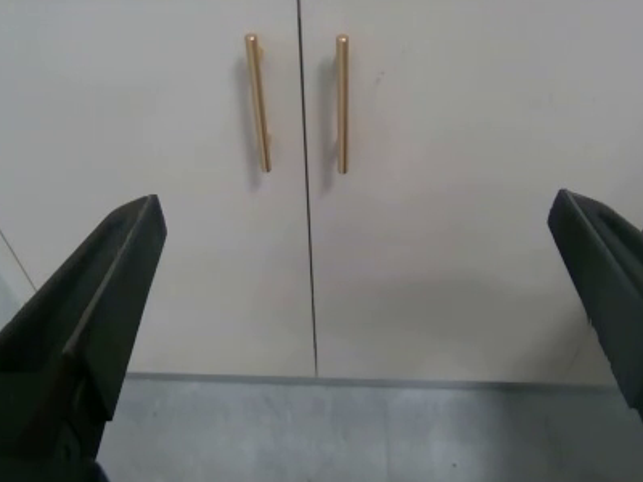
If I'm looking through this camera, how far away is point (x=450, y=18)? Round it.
45 centimetres
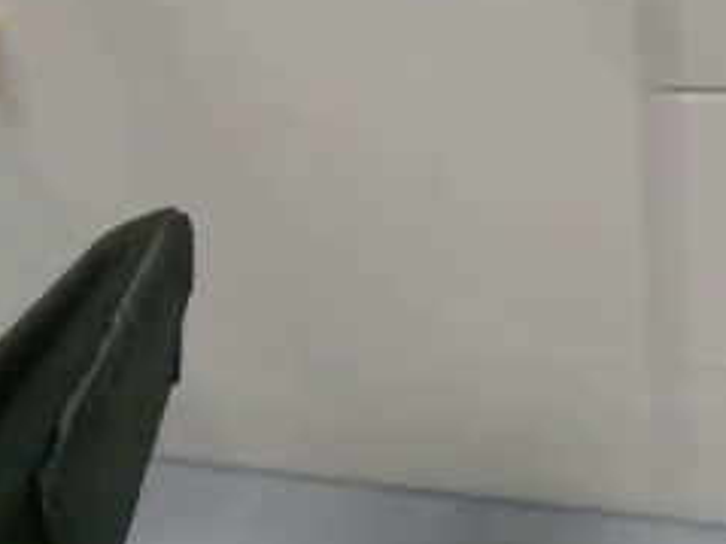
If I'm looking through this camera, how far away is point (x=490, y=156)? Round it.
50 centimetres
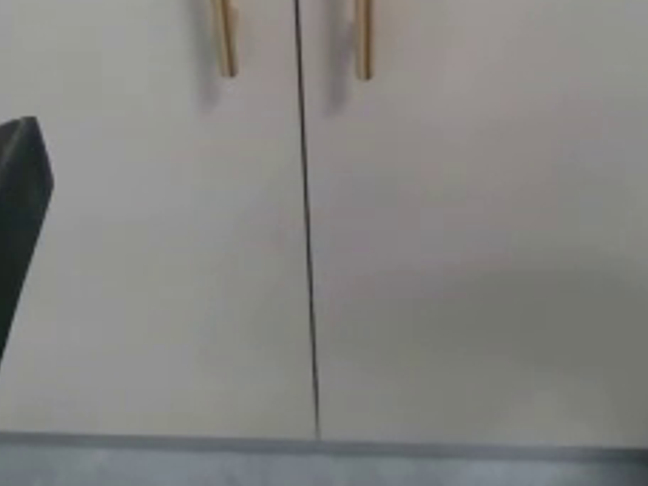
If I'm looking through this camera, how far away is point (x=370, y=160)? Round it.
62 centimetres
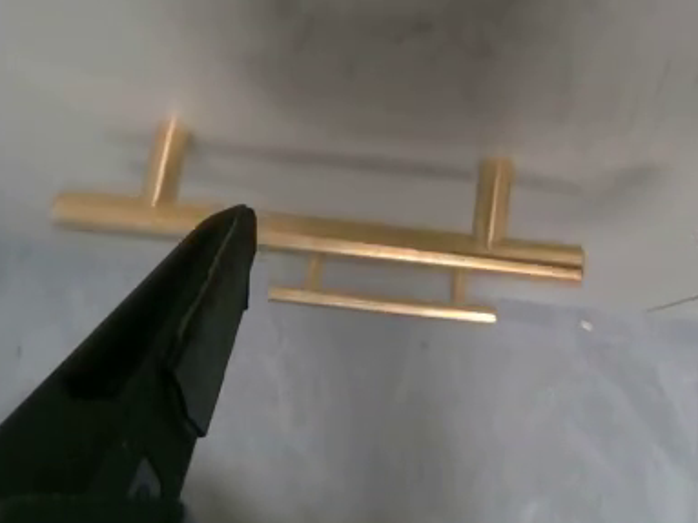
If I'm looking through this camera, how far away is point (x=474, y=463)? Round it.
55 centimetres
